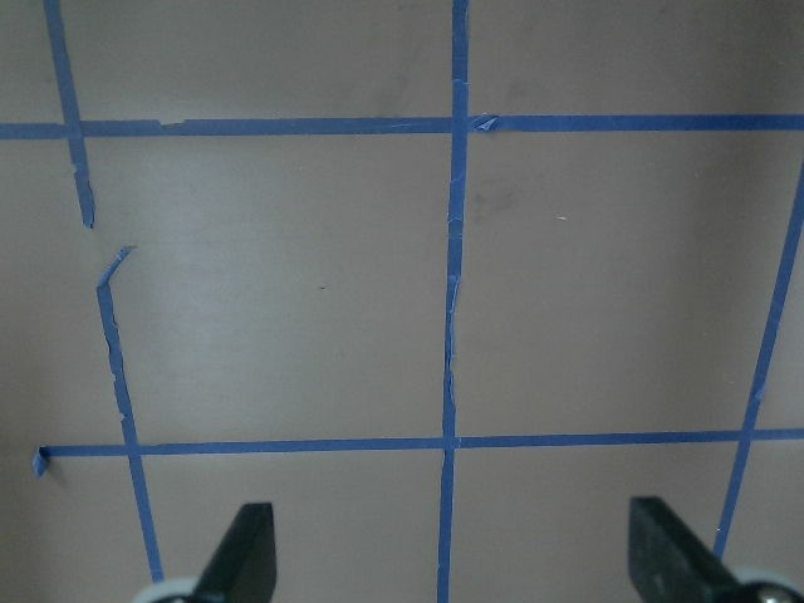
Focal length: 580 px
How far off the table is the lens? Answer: The camera is 0.386 metres above the table.
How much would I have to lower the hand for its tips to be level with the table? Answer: To bring its tips level with the table, the hand must descend 0.256 metres.
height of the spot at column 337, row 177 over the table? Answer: The spot at column 337, row 177 is 0.000 metres above the table.
